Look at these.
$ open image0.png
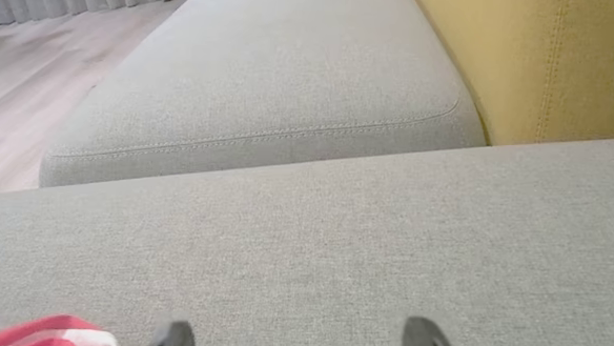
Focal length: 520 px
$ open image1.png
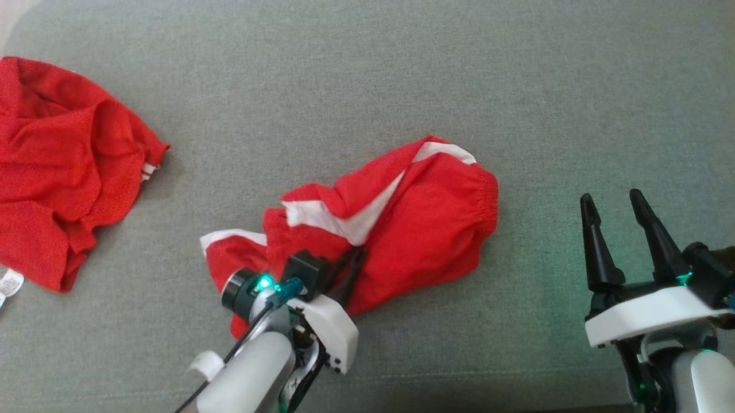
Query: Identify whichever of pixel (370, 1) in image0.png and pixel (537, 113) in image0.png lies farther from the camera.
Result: pixel (370, 1) in image0.png
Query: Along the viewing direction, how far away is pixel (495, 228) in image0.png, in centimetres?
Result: about 30.9 cm
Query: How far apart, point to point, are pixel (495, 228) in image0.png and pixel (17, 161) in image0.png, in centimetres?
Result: about 157.6 cm
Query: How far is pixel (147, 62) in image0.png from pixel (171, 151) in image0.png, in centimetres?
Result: about 28.1 cm
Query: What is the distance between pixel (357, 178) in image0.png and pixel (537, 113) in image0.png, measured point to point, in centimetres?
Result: about 26.0 cm
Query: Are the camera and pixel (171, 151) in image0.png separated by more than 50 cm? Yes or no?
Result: yes
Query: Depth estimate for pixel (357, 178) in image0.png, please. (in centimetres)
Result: about 39.8 cm
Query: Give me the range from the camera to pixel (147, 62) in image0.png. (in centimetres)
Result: about 84.8 cm
